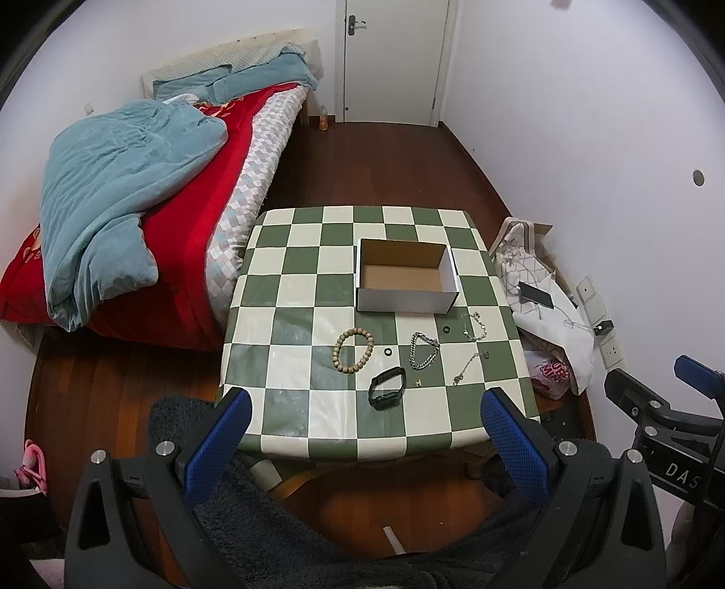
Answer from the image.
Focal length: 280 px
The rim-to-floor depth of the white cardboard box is 68 mm.
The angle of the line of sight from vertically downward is 35°.
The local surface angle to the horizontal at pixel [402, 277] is 0°.
